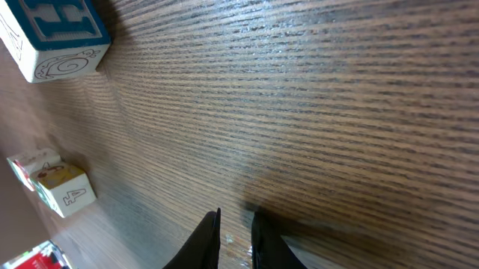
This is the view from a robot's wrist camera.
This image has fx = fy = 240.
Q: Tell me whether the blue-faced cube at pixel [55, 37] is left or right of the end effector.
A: Left
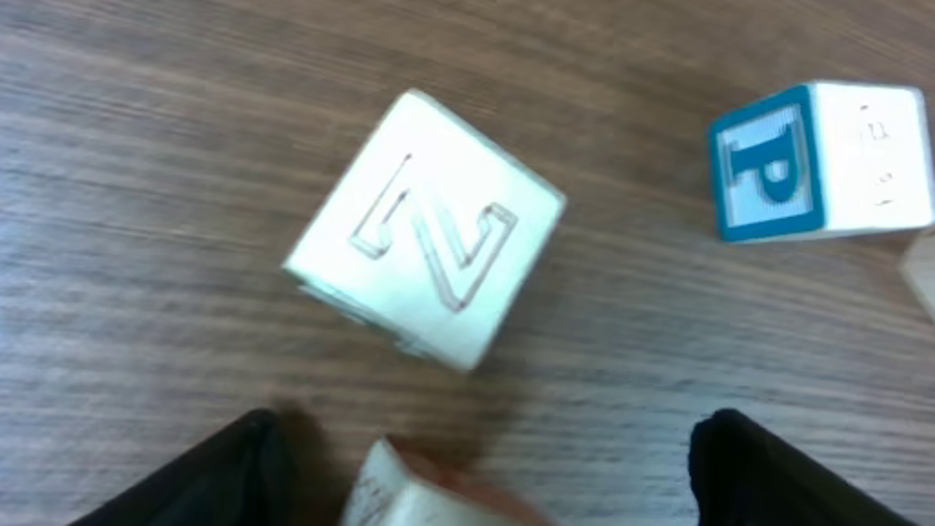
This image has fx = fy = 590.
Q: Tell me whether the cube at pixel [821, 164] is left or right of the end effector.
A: Right
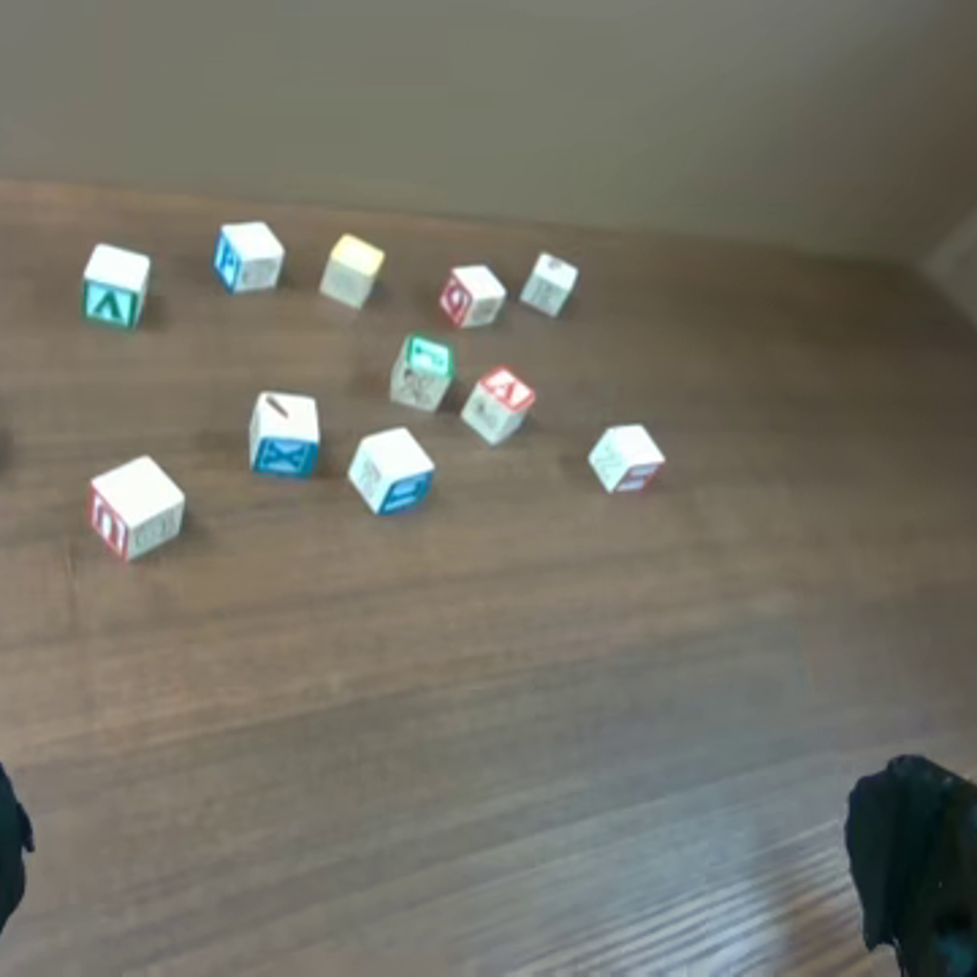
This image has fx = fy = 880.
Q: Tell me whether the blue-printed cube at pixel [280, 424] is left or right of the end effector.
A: Left
